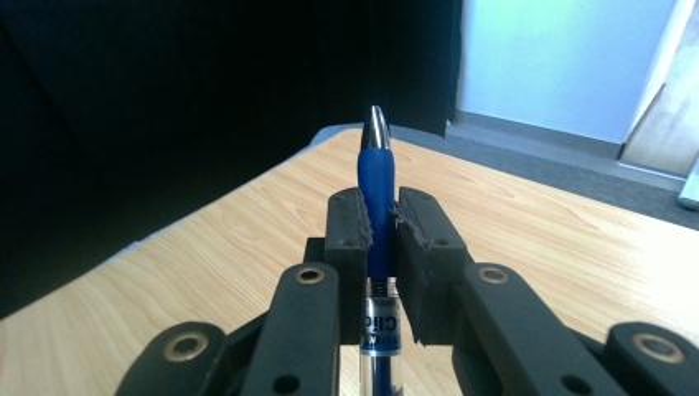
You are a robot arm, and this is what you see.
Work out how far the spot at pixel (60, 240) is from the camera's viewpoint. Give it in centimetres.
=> 90.5 cm.
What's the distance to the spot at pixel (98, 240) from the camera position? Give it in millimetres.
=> 969 mm.
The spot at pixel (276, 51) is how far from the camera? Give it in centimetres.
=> 117.7 cm.
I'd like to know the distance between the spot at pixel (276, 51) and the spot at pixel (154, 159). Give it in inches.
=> 20.2 in.
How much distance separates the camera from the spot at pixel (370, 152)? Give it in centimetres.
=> 10.2 cm.
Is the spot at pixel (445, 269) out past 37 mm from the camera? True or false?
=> True.
